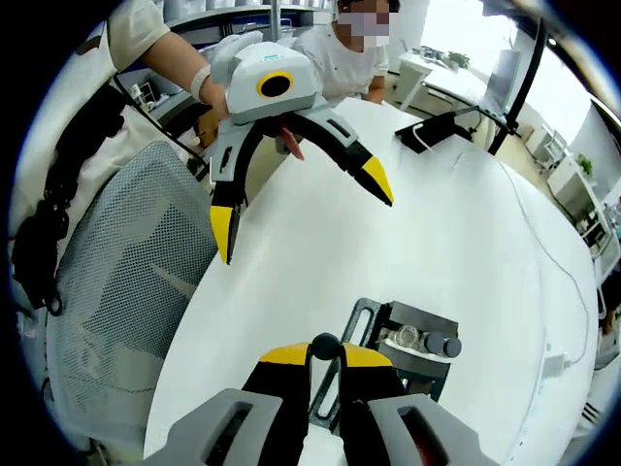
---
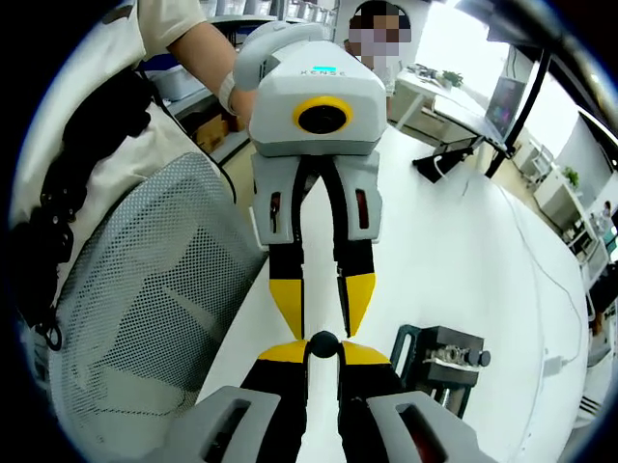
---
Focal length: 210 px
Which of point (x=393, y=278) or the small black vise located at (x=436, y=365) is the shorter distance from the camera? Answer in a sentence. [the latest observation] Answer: It's the small black vise located at (x=436, y=365).
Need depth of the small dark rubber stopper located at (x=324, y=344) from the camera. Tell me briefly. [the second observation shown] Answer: Roughly 11.8 centimeters from the viewpoint.
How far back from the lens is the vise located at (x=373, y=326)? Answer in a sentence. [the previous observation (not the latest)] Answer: It's about 19.9 centimeters away.
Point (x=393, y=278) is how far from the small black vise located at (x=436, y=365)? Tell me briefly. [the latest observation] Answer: approx 12.7 centimeters
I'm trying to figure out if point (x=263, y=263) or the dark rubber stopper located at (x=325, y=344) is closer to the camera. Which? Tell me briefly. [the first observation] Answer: The dark rubber stopper located at (x=325, y=344), I think.
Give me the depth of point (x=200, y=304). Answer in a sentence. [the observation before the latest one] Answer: Its depth is about 21.0 centimeters.
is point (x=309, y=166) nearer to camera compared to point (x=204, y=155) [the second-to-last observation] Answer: yes
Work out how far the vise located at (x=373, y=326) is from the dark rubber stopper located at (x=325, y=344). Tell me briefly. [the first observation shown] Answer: Best guess: 9.9 centimeters.
